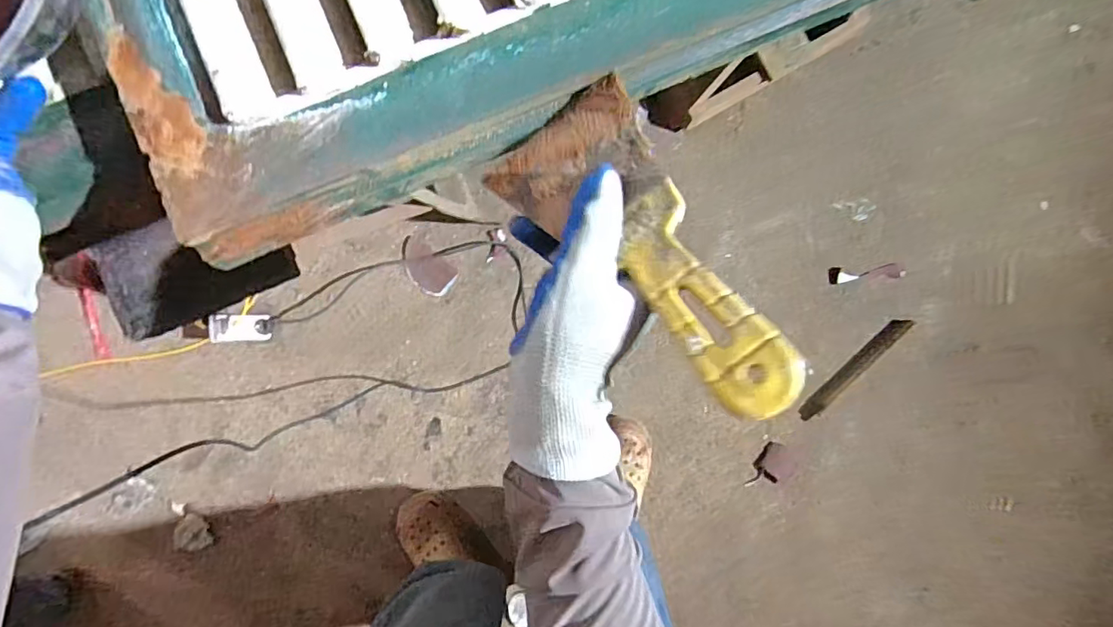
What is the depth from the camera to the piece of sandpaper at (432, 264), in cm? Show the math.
Opposite edges: (402, 243), (452, 286)
Actual size across the line of sight ≈ 14.1 cm
Size in pixels = √((452 − 402)² + (286 − 243)²) = 66 px
Focal length ≈ 550 px
Distance from the camera = focal length × actual size ÷ size in pixels = 550 × 14.1 ÷ 66 = 117.5 cm
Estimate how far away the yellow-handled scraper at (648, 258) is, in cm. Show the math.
Opposite edges: (546, 122), (791, 406)
Actual size across the line of sight ≈ 18.6 cm
Size in pixels = √((791 − 546)² + (406 − 122)²) = 375 px
Distance from the camera = focal length × actual size ÷ size in pixels = 550 × 18.6 ÷ 375 = 27.3 cm
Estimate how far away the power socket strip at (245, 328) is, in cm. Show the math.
Opposite edges: (207, 327), (273, 327)
Actual size across the line of sight ≈ 13.1 cm
Size in pixels = 273 − 207 = 66 px
Distance from the camera = focal length × actual size ÷ size in pixels = 550 × 13.1 ÷ 66 = 109.2 cm
